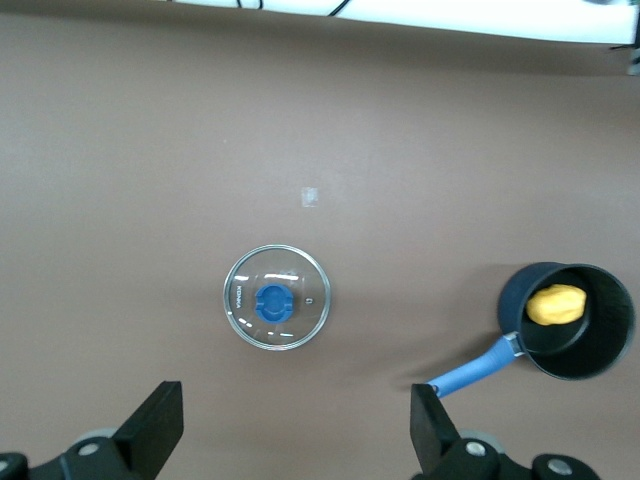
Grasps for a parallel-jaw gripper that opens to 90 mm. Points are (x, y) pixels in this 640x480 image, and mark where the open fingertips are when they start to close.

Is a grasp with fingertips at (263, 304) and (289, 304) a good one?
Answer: No

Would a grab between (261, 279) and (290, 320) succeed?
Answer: Yes

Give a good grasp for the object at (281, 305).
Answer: [[252, 300], [300, 300]]

